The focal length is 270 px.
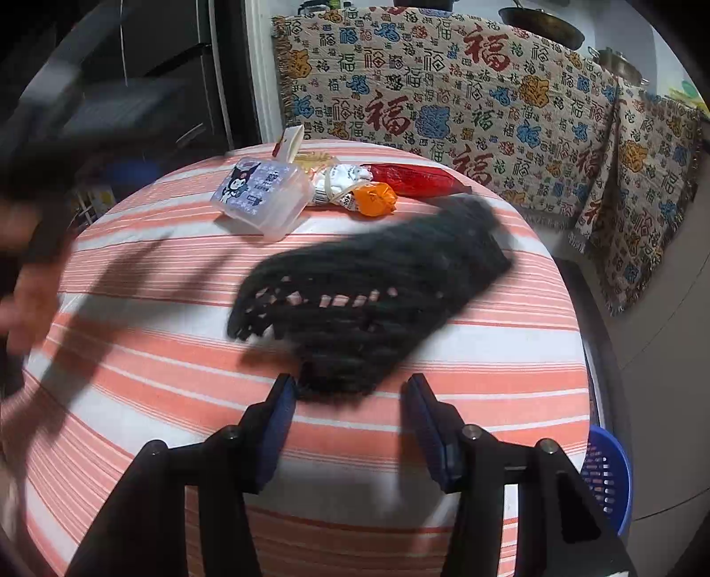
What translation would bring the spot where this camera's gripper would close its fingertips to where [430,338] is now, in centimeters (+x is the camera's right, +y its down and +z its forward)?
(4.4, -1.8, 1.8)

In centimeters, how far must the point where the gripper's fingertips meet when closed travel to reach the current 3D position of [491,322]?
9.4

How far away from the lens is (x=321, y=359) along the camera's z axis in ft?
0.387

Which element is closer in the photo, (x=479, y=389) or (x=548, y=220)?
(x=479, y=389)

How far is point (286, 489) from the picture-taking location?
9.5cm

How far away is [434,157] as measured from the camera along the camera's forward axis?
650 mm

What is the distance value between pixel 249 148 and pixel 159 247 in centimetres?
33.6

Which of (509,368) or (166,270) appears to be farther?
(166,270)

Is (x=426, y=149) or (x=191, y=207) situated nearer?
(x=191, y=207)

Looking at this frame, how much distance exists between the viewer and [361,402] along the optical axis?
0.124m

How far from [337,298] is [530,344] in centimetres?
12.2

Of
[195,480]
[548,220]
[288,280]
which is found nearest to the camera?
[195,480]

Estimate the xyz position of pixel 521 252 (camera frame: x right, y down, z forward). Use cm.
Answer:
(15.1, -4.7, 20.4)

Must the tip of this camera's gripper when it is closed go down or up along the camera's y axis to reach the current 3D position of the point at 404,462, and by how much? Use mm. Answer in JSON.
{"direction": "down", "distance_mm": 31}

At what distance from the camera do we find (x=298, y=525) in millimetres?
85

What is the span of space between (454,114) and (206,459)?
77.8 centimetres

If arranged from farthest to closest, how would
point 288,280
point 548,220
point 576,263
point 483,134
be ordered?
1. point 576,263
2. point 548,220
3. point 483,134
4. point 288,280

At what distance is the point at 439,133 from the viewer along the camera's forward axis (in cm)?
59.2

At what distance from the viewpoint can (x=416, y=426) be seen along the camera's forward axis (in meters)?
0.102

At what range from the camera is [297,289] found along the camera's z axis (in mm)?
123

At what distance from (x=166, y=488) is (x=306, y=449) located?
6.7 centimetres

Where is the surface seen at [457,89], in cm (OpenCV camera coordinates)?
(26.7, -53.4, 47.9)

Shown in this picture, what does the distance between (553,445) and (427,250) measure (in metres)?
0.104

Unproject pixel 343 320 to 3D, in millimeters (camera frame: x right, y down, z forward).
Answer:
(-3, 6, 120)

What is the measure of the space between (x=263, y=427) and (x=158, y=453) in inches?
1.52

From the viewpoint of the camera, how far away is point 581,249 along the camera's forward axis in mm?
610

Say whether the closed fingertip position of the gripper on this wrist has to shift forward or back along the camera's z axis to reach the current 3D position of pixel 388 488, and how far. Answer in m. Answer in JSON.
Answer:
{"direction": "back", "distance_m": 0.033}
